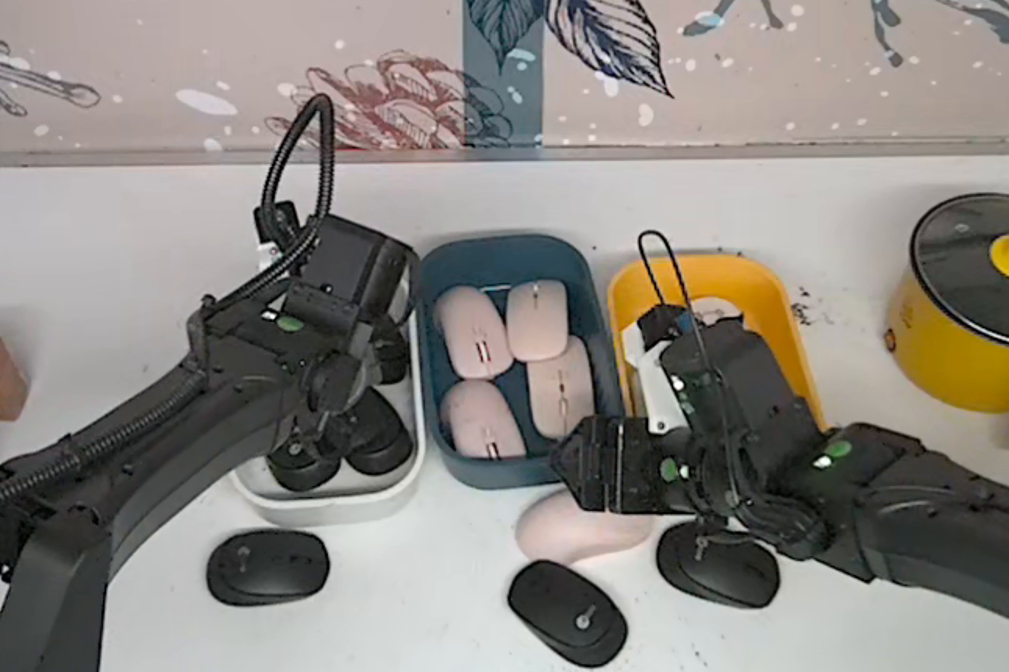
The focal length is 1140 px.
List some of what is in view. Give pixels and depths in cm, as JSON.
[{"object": "yellow pot with black lid", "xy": [994, 311], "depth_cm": 95.1}, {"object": "black mouse", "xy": [246, 566], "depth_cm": 90.4}]
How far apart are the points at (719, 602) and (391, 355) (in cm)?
34.7
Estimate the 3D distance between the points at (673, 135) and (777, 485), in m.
0.666
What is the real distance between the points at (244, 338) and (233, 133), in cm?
64.3
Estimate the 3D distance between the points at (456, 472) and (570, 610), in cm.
16.1
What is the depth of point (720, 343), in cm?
70.0
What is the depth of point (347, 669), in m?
0.882
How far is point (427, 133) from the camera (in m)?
1.266
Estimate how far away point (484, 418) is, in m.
0.982
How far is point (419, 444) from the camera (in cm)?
94.0
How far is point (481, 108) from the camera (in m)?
1.244
